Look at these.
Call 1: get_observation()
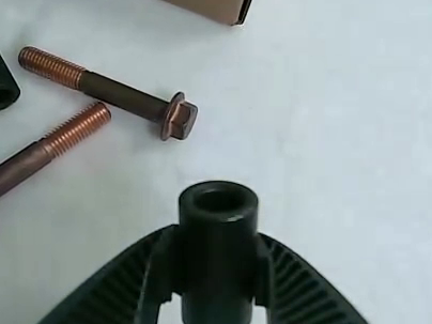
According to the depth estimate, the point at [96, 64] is 8.2 inches from the camera.
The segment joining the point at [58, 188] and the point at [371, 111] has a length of 5.5 inches.
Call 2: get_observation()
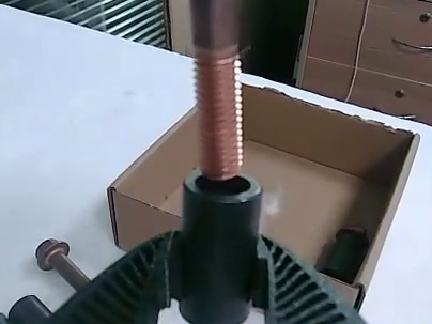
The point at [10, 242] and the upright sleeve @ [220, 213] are 9.6 inches apart.
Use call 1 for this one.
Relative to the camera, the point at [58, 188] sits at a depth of 7.4 inches.
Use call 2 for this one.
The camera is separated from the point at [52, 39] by 21.2 inches.
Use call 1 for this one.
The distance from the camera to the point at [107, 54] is 8.3 inches.
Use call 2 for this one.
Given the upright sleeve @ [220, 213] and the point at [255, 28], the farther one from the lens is the point at [255, 28].
